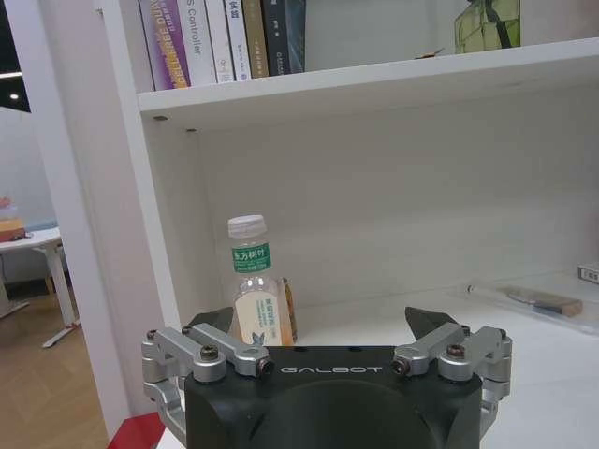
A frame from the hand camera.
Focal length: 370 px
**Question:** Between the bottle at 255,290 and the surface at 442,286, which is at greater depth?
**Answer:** surface at 442,286

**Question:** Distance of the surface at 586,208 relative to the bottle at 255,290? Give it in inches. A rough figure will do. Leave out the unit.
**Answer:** 25

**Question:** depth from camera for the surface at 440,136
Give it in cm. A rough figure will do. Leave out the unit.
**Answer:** 63

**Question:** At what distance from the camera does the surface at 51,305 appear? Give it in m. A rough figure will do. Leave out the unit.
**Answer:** 3.27

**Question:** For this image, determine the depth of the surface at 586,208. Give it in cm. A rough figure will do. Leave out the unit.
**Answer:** 67

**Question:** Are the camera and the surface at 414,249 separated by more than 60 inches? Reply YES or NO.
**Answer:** NO.

